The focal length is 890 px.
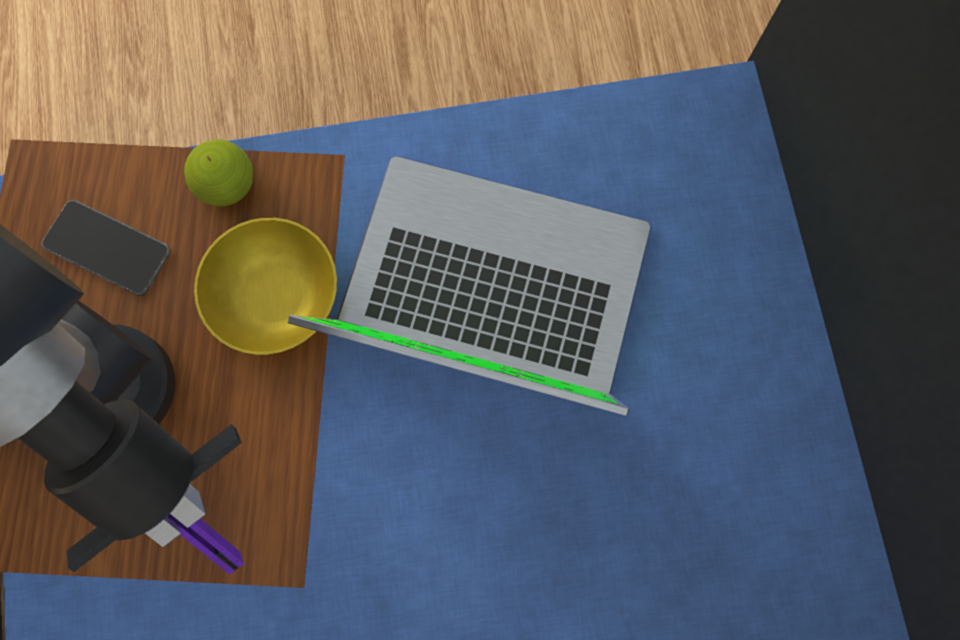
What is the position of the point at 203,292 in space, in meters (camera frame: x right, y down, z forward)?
(-0.312, -0.031, 1.001)

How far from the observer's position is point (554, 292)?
102.3 centimetres

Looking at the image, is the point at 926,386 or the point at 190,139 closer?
the point at 926,386

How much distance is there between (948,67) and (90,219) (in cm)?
90.6

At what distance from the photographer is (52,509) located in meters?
0.98

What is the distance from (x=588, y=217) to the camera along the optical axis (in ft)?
3.43

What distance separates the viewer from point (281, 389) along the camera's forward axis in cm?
100.9

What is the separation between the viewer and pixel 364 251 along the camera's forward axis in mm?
1036

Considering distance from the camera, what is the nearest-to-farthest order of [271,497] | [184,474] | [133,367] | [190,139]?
[184,474] < [133,367] < [271,497] < [190,139]

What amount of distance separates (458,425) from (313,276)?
24.1cm

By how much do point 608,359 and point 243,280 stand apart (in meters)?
0.43

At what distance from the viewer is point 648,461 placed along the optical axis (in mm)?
990

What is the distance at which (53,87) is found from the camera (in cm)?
176.4

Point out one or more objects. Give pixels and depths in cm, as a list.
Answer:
- bowl (264, 285): 103.4 cm

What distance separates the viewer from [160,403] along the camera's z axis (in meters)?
0.97

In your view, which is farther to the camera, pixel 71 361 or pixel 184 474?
pixel 184 474

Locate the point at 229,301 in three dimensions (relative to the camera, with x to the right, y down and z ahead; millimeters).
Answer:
(-289, -21, 1024)

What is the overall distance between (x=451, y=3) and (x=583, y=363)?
3.540 feet
